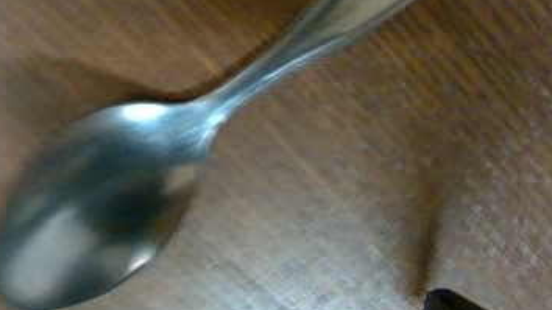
Give the depth of point (438, 133) relative to the camera.
Answer:
9.3 cm
Compute the norm of the vector from point (311, 264) to point (38, 67).
Answer:
6.2 cm
need distance point (0, 214) to point (513, 164)
Answer:
9.5 cm
What's the camera depth reading for point (311, 264)?
Answer:
10.1 cm
At what distance from the camera does point (426, 193) appear?
Answer:
9.7 cm
